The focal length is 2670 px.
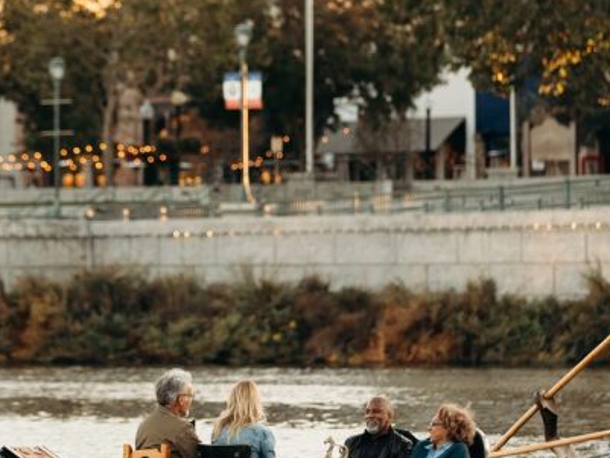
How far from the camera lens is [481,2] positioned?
73.3m

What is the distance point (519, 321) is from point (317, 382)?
6711 mm

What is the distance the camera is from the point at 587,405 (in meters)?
44.4

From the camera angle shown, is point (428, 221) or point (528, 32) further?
point (528, 32)

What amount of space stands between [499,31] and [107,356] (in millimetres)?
18002

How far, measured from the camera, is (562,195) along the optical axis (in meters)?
63.2

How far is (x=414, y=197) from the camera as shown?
63949 millimetres

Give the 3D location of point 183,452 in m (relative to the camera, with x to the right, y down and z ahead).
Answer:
(-1.06, 1.95, 23.18)

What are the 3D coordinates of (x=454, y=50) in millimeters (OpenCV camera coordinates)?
(4400, -5256, 79028)

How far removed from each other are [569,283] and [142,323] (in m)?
10.1

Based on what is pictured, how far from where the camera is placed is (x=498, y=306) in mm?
58831

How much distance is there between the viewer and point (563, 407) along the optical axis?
44177mm

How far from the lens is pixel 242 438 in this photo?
23.3 meters

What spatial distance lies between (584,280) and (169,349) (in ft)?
32.2

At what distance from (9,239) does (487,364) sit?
13.5 m

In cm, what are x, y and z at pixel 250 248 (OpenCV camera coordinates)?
(-129, 47, 6280)

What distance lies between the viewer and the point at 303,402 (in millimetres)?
47134

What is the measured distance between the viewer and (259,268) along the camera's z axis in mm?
62647

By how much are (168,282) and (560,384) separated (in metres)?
37.4

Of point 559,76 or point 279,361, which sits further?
point 559,76

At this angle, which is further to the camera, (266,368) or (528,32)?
(528,32)
